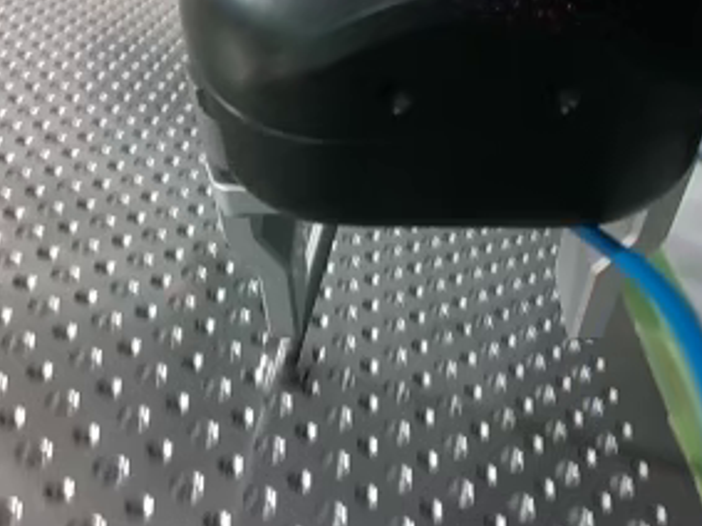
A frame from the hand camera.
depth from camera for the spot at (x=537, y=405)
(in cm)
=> About 27.7 cm
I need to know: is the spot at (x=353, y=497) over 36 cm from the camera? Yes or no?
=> No
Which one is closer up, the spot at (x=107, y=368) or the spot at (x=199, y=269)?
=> The spot at (x=107, y=368)
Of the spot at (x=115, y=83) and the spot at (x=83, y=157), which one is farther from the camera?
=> The spot at (x=115, y=83)
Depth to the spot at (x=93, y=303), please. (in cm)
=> About 25.8 cm
